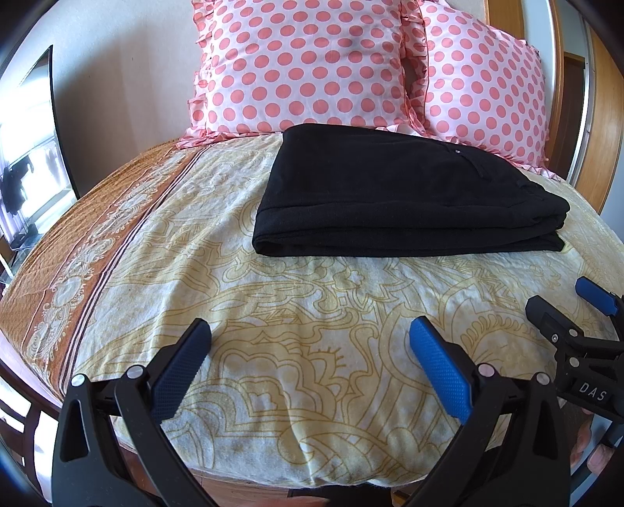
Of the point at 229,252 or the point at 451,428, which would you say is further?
the point at 229,252

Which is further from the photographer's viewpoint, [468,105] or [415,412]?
[468,105]

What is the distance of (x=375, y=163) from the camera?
209 millimetres

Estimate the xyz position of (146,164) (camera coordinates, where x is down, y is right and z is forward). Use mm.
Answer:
(-172, -316, 354)

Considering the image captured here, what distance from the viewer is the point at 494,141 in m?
0.36

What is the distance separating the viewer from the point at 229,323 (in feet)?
0.38

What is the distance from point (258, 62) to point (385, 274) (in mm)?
444

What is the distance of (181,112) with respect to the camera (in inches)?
19.11

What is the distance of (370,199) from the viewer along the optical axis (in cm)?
16.9

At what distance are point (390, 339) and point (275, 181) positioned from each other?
143 mm

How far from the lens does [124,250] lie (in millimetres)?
162

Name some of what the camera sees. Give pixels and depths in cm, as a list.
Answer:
- black pants [401, 194]: 17.6 cm

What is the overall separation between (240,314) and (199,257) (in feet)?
0.19

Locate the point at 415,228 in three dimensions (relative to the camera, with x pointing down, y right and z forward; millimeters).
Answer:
(-17, 67, 144)

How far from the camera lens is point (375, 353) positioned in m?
0.10

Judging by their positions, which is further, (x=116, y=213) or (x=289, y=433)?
(x=116, y=213)

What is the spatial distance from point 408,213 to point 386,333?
2.94 inches

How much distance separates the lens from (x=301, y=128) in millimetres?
265
